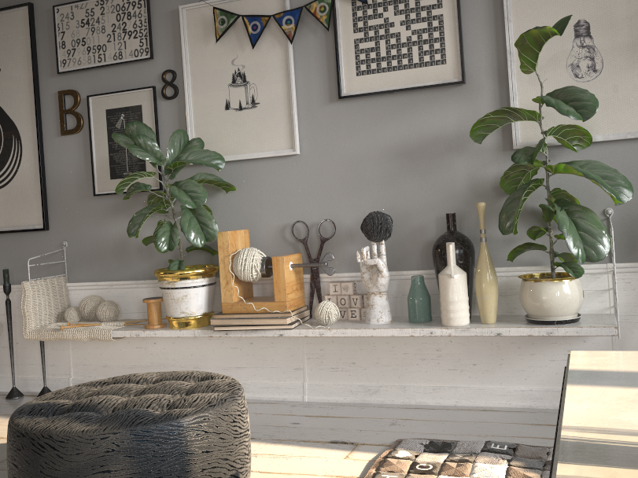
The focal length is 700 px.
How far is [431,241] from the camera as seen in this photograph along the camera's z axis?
3067 mm

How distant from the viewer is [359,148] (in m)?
3.16

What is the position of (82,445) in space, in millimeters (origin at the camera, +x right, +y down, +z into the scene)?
(-632, 553, 1908)

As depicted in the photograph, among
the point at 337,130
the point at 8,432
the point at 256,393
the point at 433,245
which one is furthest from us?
the point at 256,393

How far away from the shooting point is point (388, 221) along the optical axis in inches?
116

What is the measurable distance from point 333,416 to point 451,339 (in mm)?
615

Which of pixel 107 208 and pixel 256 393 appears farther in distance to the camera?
pixel 107 208

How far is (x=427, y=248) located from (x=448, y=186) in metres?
0.29

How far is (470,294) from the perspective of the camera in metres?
2.89

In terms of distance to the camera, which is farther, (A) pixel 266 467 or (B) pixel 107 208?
(B) pixel 107 208

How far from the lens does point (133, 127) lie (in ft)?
10.3

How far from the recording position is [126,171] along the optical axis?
361cm

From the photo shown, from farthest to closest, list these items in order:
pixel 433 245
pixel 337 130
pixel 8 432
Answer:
pixel 337 130
pixel 433 245
pixel 8 432

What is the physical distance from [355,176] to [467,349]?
92 cm

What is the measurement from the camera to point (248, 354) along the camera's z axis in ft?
11.3

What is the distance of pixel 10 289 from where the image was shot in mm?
3799

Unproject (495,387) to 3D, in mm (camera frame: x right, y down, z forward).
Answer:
(760, 638, 3002)

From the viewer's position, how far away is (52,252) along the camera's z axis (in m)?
3.71

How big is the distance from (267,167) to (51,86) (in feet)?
4.46

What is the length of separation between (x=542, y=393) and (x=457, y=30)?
1583 mm

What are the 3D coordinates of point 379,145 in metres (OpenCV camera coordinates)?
(0.27, -0.43, 3.13)

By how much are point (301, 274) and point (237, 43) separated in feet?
3.79

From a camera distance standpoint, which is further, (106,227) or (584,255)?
(106,227)
